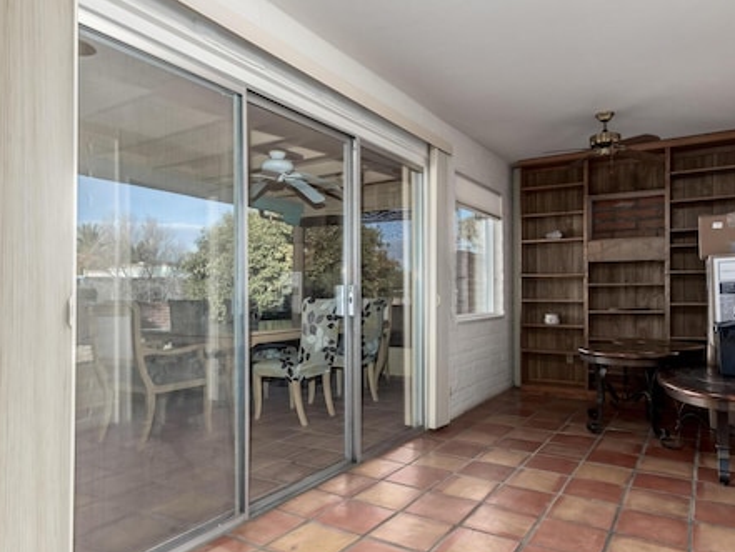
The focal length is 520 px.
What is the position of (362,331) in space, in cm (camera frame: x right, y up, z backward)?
(-3, -38, -357)

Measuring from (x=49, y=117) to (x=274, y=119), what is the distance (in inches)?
48.9

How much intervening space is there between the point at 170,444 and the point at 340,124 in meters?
2.05

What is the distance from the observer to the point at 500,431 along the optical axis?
4.14 m

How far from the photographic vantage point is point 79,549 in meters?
1.94

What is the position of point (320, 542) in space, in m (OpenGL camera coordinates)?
(-0.21, -1.21, -2.33)

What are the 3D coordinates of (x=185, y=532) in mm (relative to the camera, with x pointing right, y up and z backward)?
(-803, -1141, -2307)

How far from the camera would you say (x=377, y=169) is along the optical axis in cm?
373

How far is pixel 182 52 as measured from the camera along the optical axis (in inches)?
89.7

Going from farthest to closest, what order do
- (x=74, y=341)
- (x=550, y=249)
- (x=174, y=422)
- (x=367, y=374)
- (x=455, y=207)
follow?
1. (x=550, y=249)
2. (x=455, y=207)
3. (x=367, y=374)
4. (x=174, y=422)
5. (x=74, y=341)

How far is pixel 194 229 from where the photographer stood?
93.5 inches

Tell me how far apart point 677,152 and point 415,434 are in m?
3.84

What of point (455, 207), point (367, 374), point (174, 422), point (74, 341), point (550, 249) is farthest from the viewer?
point (550, 249)

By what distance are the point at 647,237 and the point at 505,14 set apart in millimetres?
3371

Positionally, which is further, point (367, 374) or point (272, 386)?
point (367, 374)

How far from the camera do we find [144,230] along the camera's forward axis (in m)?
2.18

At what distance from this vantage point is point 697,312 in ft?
16.5

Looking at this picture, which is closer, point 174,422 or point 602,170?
point 174,422

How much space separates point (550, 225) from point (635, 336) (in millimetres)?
1503

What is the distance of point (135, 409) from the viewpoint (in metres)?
2.15

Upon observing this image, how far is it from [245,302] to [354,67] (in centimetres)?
171

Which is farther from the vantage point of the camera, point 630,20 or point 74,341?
point 630,20

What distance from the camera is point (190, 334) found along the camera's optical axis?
2.35m
